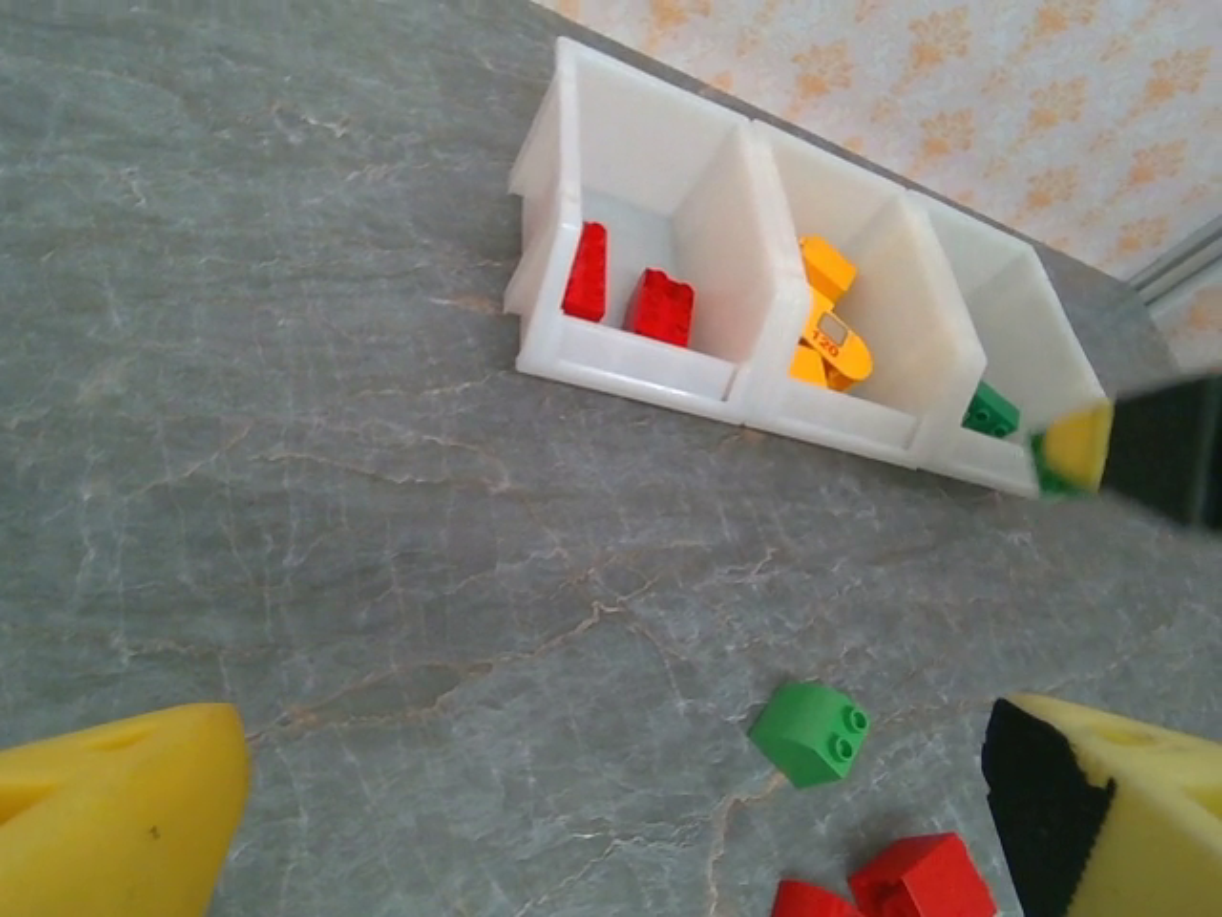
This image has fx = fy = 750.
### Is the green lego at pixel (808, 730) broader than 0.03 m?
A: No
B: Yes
B

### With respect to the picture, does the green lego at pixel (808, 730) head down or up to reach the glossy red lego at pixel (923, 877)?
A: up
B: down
B

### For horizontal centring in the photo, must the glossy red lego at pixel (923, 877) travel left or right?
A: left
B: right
A

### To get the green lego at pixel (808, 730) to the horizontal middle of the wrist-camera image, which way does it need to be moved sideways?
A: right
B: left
B

